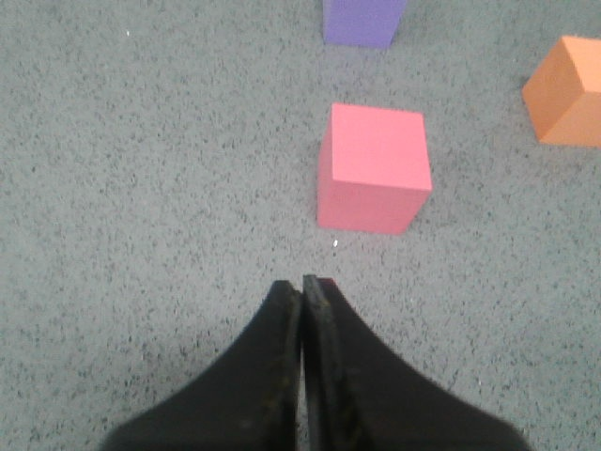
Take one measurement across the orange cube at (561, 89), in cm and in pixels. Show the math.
True size ≈ 8.4 cm
Endpoints: (561, 38), (561, 145)
Size in pixels = 145 - 38 = 107 px
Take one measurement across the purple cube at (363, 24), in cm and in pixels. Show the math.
True size ≈ 6.4 cm
Endpoints: (323, 24), (398, 24)
Size in pixels = 398 - 323 = 75 px
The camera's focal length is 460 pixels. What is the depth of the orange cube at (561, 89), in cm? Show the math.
Depth = focal length * true size / size in pixels = 460 * 8.4 / 107 = 36.1 cm
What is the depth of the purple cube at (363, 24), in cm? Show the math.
Depth = focal length * true size / size in pixels = 460 * 6.4 / 75 = 39.3 cm
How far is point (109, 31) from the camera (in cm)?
38.7
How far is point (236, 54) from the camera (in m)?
0.39
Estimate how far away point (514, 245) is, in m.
0.33
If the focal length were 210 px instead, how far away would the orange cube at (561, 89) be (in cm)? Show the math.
Depth = focal length * true size / size in pixels = 210 * 8.4 / 107 = 16.5 cm
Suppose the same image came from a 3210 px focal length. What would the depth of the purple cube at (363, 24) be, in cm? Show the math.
Depth = focal length * true size / size in pixels = 3210 * 6.4 / 75 = 273.9 cm
